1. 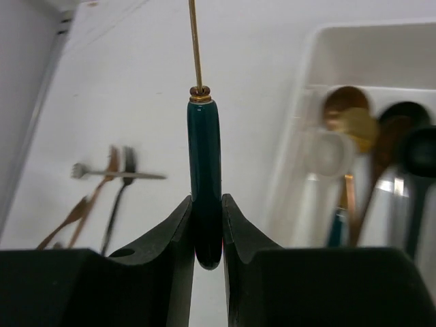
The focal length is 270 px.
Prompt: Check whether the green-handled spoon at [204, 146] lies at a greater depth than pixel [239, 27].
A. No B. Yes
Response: A.

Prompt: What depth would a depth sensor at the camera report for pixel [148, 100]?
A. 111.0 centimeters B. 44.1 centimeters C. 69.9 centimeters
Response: B.

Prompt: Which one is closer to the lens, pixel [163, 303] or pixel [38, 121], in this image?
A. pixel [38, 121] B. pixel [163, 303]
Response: B.

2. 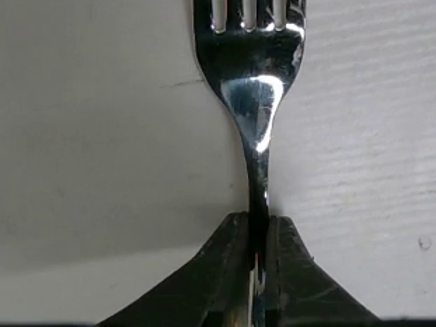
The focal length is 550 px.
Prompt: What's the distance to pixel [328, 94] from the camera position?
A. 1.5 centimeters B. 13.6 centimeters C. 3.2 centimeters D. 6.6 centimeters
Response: B.

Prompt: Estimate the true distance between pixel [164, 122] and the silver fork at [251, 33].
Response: 3.1 centimeters

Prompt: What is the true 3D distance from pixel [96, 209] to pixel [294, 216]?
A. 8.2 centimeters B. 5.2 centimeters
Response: B.

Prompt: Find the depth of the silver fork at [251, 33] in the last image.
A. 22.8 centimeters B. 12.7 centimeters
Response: B.

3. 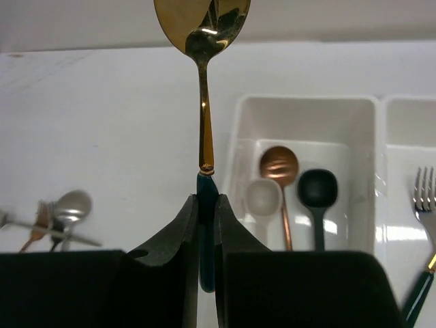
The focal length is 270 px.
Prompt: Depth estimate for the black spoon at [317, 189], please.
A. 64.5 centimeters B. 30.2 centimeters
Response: B.

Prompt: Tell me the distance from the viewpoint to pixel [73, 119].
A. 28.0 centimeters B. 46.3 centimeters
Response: B.

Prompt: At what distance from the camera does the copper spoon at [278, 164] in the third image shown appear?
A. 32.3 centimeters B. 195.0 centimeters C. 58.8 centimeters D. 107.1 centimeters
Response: A.

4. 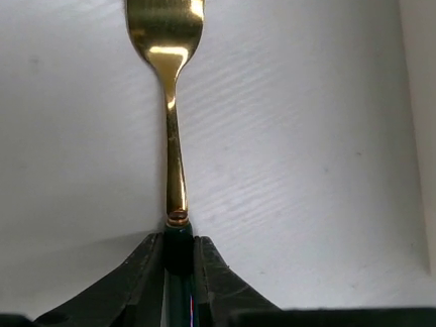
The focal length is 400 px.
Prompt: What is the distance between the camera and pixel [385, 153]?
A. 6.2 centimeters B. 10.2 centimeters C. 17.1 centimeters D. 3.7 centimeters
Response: C.

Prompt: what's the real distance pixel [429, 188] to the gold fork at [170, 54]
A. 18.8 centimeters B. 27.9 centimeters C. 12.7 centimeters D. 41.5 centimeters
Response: C.

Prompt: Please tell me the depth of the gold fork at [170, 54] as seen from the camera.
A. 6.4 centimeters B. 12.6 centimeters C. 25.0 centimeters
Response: B.

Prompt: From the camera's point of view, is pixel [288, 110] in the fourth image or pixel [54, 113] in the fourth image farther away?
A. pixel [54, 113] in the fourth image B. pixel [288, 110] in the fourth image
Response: B.

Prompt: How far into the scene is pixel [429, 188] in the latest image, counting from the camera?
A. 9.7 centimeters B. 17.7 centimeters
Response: B.

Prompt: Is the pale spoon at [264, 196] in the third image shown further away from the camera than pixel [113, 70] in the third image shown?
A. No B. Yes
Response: A.

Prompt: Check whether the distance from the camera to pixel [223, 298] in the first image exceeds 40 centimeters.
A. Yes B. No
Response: B.

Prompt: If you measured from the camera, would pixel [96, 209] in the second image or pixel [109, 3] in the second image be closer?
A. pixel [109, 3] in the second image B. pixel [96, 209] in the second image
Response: A.

